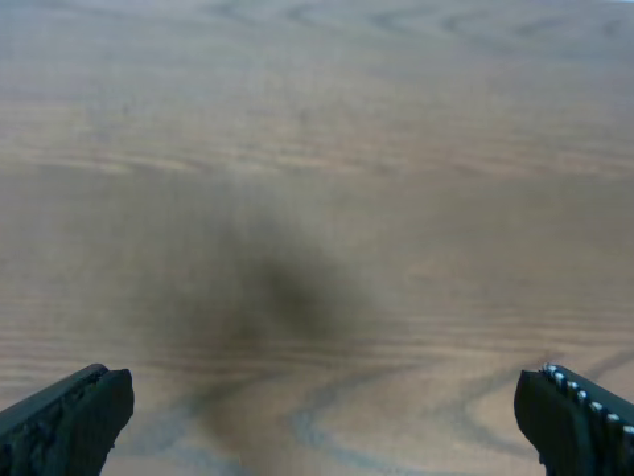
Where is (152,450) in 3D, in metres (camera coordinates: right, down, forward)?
(-0.104, 0.134, 0.272)

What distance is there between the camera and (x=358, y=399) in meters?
0.300

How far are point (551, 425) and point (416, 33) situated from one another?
539mm

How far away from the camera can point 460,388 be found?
312 millimetres

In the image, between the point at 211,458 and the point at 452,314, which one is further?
the point at 452,314

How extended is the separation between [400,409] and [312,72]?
355 millimetres

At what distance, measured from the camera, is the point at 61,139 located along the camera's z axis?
39.1 centimetres

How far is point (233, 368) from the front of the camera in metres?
0.303

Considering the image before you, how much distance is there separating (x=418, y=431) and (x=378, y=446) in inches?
1.18

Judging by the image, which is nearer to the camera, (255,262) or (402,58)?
(255,262)

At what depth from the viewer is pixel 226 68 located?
463 millimetres

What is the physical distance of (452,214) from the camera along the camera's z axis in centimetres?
39.2

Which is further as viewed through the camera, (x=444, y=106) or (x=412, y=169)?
(x=444, y=106)

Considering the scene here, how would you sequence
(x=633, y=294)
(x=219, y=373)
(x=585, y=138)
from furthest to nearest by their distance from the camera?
(x=585, y=138) → (x=633, y=294) → (x=219, y=373)

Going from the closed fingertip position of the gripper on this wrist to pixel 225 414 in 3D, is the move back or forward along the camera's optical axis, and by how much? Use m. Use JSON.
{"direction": "forward", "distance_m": 0.192}

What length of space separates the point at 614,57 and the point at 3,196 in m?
0.712

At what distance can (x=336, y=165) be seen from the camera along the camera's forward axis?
0.408 metres

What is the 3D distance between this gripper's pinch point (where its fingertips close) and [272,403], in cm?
21.6

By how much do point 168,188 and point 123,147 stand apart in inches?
2.52

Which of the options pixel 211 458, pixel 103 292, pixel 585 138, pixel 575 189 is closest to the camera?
pixel 211 458

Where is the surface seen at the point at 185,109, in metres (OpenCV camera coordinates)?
(-0.129, -0.127, 0.425)

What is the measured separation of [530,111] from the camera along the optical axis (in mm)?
479

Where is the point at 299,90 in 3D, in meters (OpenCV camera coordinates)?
(-0.019, -0.156, 0.456)

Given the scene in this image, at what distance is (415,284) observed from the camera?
0.351m

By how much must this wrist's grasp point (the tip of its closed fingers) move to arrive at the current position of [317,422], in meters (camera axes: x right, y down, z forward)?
(-0.001, 0.091, 0.195)

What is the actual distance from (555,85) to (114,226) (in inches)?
20.10

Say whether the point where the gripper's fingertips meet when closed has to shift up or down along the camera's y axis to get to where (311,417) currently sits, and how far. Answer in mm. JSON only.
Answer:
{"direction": "down", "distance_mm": 88}
